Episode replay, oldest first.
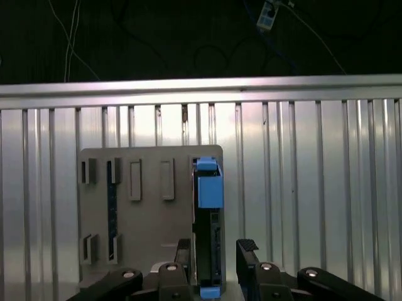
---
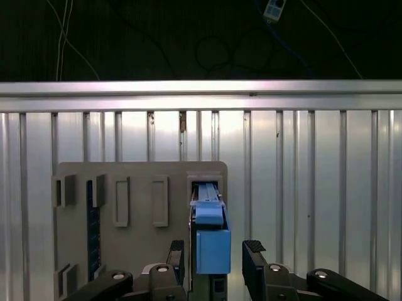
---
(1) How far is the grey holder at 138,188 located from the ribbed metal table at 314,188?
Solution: 21.9 centimetres
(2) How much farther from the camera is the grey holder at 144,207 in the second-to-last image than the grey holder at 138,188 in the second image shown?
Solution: 5.9 centimetres
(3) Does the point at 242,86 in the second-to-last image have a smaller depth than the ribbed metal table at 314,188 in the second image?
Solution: no
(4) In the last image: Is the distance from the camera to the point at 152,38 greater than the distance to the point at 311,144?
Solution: yes
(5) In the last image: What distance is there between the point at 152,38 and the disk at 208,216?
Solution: 114.6 centimetres
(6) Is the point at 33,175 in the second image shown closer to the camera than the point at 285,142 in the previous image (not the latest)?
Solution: yes
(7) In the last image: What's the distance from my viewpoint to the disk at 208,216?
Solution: 14.5 centimetres
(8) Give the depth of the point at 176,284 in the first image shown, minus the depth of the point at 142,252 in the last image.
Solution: -20.1 centimetres
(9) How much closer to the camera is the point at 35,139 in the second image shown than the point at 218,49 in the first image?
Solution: 89.6 centimetres
